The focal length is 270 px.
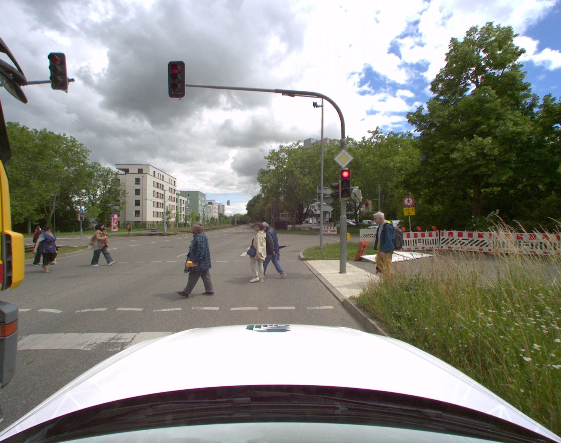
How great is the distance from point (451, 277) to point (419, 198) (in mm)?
19169

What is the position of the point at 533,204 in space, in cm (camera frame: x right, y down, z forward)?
(1180, -77, 1322)

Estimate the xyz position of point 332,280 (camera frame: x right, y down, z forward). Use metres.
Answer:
(1.33, 1.52, 6.97)

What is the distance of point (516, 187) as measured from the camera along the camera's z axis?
1566cm

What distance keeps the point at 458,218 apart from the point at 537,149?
4769 millimetres

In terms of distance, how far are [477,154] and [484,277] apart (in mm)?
11320

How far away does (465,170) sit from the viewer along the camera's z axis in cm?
1413

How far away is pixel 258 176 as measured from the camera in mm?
44305

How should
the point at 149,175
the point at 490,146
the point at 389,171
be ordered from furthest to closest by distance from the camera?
1. the point at 149,175
2. the point at 389,171
3. the point at 490,146

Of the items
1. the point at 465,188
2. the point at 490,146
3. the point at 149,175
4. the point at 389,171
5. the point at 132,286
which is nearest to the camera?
the point at 132,286

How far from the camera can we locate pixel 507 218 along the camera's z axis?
53.7ft

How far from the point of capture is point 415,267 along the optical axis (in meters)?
4.50

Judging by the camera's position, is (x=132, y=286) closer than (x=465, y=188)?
Yes

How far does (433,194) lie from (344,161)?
49.7 ft

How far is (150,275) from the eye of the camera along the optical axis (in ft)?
26.2

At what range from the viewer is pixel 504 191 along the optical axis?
15637 mm

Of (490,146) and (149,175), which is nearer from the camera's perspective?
(490,146)

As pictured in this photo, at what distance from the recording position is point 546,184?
13.3m

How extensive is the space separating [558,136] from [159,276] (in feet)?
55.3

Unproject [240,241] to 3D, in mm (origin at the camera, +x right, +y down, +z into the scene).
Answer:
(-3515, 1701, 22396)

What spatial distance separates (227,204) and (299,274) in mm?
46224

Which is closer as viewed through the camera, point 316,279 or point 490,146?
point 316,279

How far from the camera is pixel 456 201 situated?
18.9 m
